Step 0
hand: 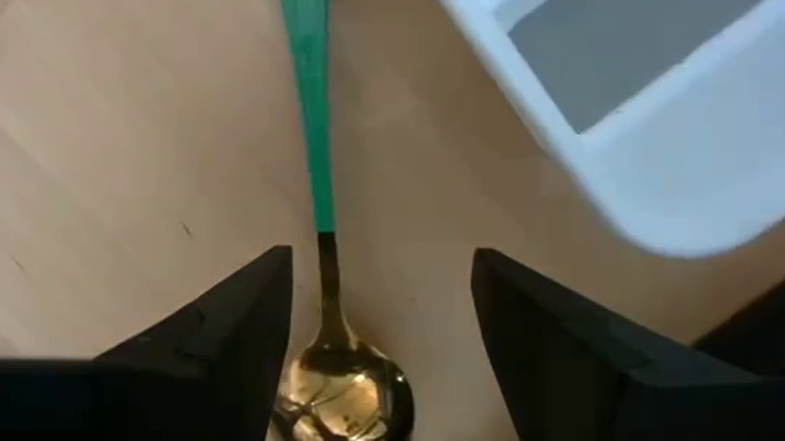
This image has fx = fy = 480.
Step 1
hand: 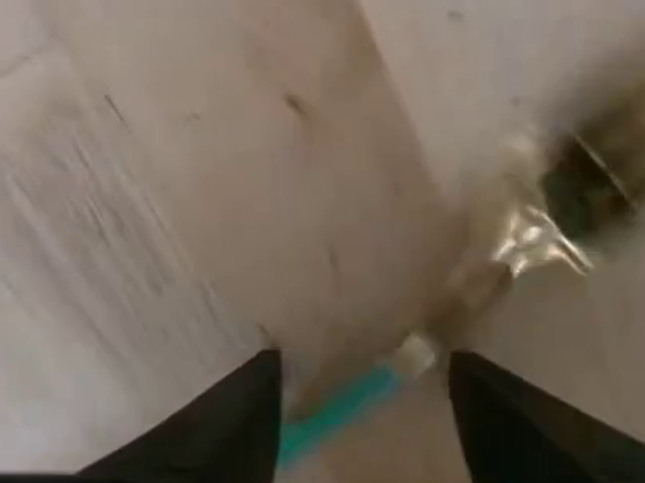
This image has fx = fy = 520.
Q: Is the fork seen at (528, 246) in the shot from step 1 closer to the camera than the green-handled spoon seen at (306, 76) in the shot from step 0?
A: yes
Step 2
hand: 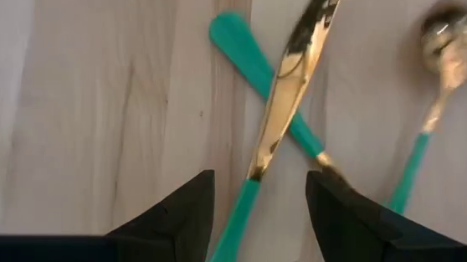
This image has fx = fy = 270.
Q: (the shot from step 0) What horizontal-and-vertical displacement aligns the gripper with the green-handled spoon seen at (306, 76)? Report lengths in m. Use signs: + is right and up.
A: (-0.02, 0.04)
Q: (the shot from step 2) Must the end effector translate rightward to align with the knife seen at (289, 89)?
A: yes
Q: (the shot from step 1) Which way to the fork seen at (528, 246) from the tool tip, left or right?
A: right
